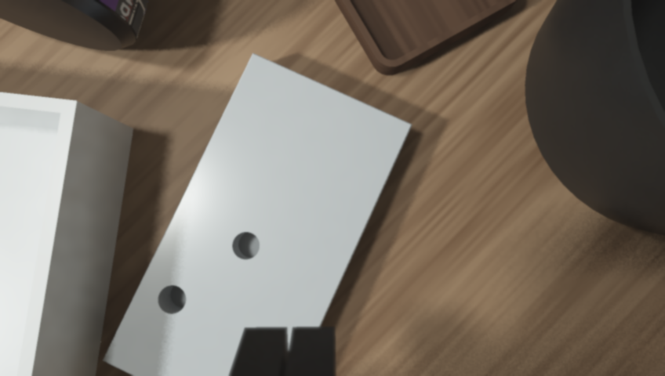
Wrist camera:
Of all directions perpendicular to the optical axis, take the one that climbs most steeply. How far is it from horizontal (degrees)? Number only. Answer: 5
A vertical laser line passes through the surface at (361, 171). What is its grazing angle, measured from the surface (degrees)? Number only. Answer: 90
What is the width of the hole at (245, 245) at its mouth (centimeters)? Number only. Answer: 1
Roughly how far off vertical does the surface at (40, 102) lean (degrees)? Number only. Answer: 90
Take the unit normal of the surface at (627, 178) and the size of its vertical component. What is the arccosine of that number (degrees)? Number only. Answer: 84
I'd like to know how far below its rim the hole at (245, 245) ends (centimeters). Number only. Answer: 1
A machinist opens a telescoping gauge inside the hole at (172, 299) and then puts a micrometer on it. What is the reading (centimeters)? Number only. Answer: 1
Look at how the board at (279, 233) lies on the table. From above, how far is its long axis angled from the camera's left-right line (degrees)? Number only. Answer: 65
